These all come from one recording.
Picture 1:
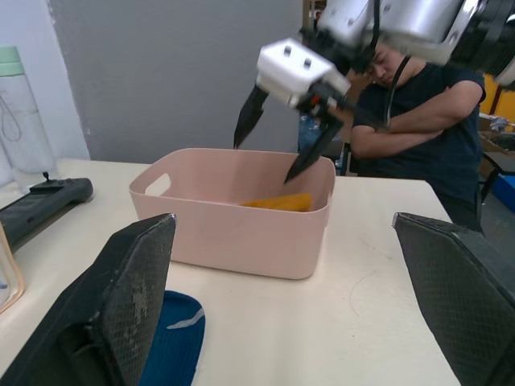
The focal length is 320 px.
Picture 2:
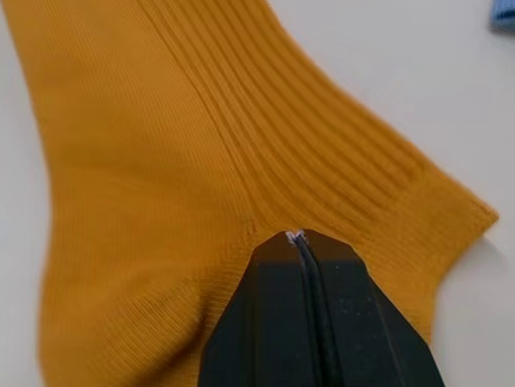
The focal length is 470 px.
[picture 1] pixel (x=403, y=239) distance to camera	0.09 m
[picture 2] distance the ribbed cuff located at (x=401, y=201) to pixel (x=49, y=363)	0.08 m
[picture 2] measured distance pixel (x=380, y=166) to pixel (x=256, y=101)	0.04 m
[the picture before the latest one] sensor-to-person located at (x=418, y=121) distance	0.91 m
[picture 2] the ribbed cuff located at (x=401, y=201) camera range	0.11 m
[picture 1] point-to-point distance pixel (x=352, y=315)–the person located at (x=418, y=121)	0.77 m
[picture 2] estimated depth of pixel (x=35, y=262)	0.10 m
